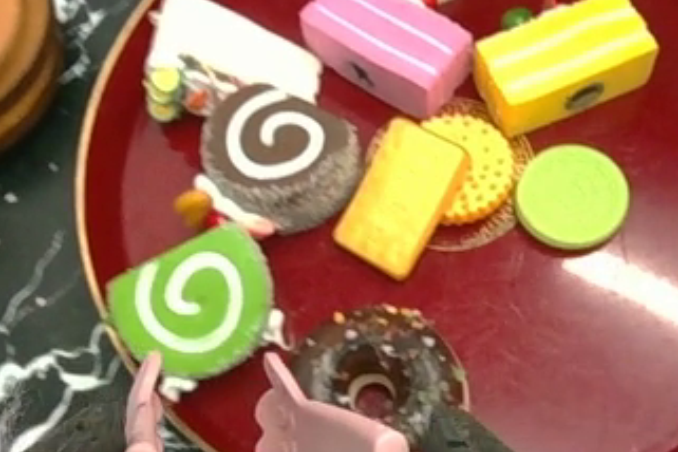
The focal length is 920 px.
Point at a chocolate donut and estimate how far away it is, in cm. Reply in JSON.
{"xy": [275, 144], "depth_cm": 35.5}
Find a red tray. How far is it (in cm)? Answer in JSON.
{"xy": [636, 343], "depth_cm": 34.9}
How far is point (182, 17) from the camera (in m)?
0.37
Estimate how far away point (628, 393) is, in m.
0.34
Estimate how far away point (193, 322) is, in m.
0.33
